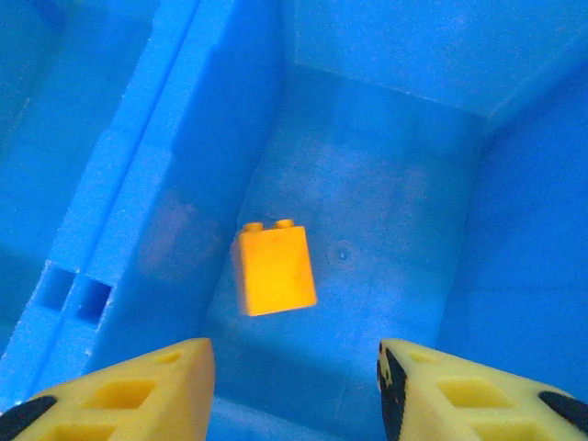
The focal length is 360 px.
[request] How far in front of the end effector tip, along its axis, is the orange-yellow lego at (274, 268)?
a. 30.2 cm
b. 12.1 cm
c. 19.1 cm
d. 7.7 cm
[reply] d
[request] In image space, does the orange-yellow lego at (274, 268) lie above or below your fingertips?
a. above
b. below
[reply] a
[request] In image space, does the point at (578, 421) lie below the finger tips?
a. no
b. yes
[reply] b
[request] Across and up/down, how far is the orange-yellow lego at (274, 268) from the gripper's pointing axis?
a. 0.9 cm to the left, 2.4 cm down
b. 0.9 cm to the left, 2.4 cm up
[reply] a
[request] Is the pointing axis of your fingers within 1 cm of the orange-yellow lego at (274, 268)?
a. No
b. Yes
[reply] a
